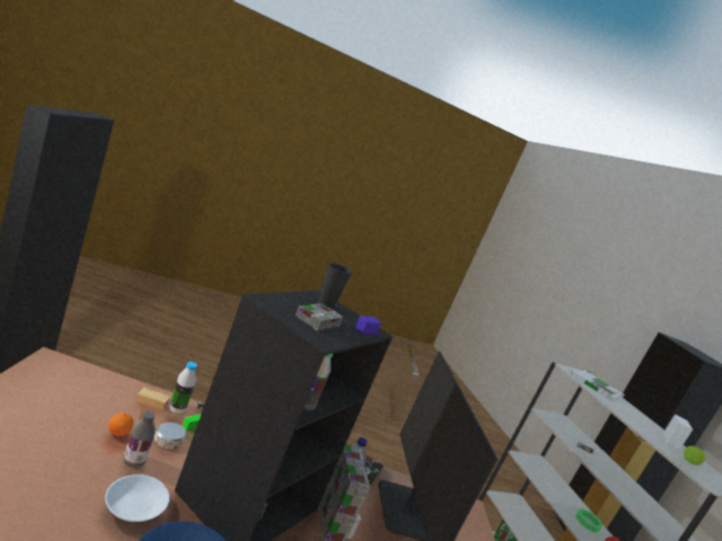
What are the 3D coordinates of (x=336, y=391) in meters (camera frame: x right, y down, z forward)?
(-0.065, 0.323, 1.299)

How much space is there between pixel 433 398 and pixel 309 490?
0.499 m

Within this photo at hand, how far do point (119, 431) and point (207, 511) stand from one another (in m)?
0.363

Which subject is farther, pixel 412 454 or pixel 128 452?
pixel 412 454

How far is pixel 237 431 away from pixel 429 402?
0.730 meters

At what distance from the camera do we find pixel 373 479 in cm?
163.0

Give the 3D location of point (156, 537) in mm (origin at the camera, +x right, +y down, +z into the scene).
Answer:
(-474, 618, 1130)

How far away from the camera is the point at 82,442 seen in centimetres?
132.9

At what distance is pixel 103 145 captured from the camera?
8.115 ft

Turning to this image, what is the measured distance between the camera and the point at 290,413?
42.40 inches

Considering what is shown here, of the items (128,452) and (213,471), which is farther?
(128,452)

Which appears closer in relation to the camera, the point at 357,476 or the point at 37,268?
the point at 357,476

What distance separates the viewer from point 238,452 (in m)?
1.164

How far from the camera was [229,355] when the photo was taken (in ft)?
3.870

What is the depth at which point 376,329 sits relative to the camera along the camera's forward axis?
4.060 ft

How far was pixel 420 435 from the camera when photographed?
64.75 inches

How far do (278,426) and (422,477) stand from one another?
64.0 centimetres
